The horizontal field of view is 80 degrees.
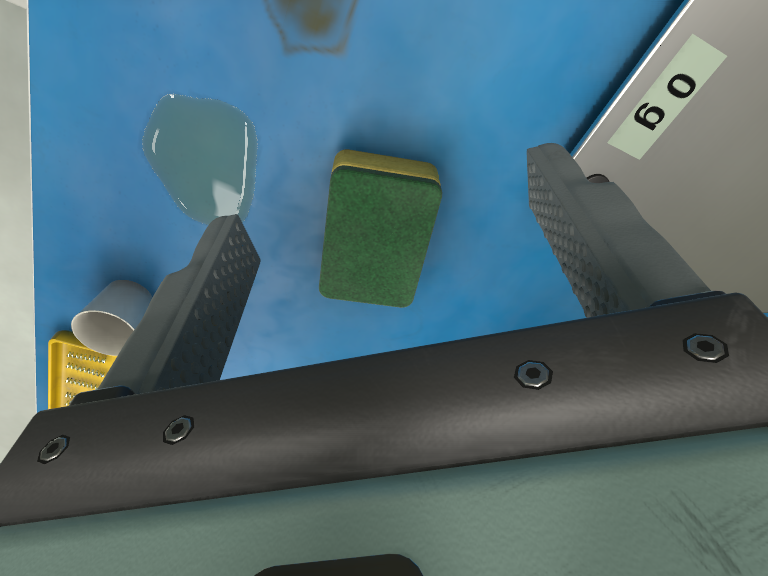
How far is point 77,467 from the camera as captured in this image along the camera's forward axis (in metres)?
0.065

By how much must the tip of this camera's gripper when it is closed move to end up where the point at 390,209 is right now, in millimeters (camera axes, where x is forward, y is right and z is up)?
(118, 4, 20)

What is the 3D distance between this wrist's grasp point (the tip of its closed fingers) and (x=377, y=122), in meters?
0.138

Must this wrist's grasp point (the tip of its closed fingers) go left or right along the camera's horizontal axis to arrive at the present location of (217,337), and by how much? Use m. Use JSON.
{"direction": "left", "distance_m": 0.044}

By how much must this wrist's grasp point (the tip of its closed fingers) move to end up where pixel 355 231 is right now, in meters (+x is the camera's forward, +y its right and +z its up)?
(0.127, -0.017, 0.008)

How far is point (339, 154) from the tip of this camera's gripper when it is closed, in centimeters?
13.5

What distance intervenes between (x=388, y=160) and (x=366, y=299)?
3.67 inches

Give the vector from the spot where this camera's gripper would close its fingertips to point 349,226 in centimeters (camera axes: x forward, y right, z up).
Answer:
(12.5, -2.0, 1.1)

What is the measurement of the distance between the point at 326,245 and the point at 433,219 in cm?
6.8

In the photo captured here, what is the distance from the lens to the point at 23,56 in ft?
3.195

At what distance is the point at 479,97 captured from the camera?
26.0 centimetres

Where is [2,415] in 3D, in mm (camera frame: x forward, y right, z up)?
(1759, -1465, -489)

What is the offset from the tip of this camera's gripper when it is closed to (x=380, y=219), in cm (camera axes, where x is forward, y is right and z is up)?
(12.2, -0.2, 1.5)

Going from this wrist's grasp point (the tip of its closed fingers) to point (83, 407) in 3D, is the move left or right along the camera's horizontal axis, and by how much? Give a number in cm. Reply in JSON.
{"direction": "left", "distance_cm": 4.9}

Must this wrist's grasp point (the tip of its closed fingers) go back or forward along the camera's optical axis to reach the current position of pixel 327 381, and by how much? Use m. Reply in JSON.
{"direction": "back", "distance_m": 0.084}

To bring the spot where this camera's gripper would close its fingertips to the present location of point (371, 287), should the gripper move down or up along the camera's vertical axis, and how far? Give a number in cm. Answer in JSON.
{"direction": "down", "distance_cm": 2.6}

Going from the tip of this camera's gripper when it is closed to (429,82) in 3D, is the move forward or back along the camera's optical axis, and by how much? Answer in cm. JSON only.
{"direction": "forward", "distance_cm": 10.4}

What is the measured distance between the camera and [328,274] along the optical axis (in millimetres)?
298

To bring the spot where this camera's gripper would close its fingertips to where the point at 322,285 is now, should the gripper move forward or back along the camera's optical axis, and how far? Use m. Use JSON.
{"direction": "forward", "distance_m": 0.153}

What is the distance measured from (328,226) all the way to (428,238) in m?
0.061
